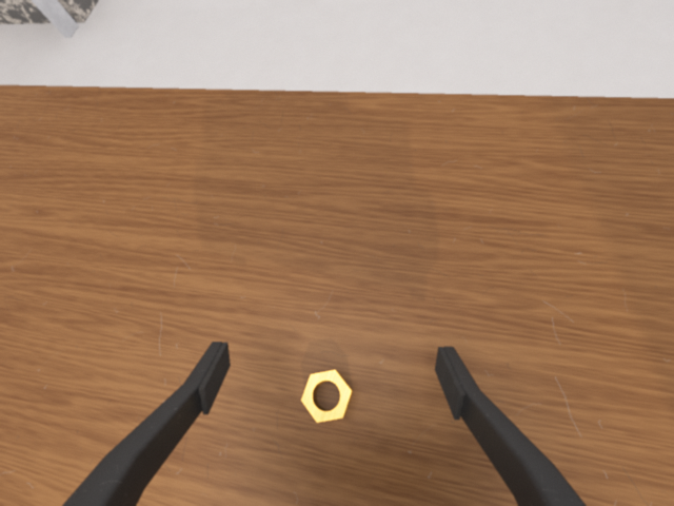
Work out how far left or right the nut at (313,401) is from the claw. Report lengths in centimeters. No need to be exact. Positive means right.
-1
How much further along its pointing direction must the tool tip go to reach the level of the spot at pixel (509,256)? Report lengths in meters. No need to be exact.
0.06
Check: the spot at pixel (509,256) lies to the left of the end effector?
No
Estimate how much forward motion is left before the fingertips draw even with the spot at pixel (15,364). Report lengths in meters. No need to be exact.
0.05
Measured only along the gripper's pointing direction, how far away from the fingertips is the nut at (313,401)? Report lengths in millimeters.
8
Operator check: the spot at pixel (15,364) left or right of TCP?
left
